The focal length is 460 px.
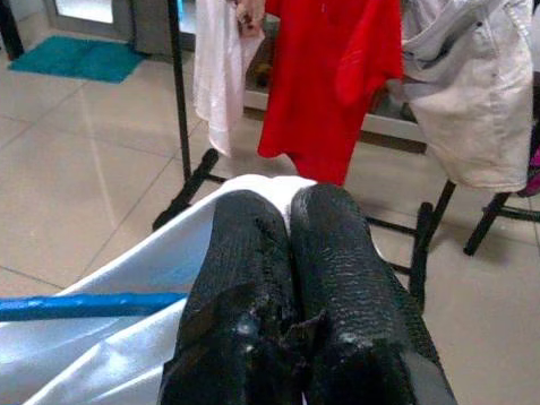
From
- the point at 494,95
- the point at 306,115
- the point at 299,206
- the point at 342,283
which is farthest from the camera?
the point at 306,115

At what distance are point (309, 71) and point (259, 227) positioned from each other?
33.83 inches

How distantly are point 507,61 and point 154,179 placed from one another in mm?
920

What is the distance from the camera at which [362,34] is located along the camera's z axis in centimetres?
69.1

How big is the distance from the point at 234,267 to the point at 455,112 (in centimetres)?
76.6

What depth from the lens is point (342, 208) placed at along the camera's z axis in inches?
3.33

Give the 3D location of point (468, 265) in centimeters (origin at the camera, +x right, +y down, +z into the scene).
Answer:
(47.1, 14.8, 110.8)

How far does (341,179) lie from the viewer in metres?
0.922

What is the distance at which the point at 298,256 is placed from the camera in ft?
0.248

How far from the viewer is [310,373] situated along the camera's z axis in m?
0.063

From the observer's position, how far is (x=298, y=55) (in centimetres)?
89.2

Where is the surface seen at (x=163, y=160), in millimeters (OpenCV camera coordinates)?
(-314, -126, 1329)

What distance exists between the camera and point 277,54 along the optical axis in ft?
3.046

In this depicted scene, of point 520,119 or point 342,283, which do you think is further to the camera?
point 520,119

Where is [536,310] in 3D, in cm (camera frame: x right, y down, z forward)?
(58.2, 23.5, 103.0)

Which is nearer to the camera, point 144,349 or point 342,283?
point 342,283

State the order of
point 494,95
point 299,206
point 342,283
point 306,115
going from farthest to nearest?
point 306,115, point 494,95, point 299,206, point 342,283

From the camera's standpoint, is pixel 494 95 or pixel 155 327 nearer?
pixel 155 327

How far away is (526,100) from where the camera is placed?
27.15 inches

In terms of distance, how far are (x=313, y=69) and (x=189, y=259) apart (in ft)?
2.683

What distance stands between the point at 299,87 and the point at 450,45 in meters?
0.312

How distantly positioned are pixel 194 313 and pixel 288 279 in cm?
1.5

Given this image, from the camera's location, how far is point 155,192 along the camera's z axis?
123.8 centimetres
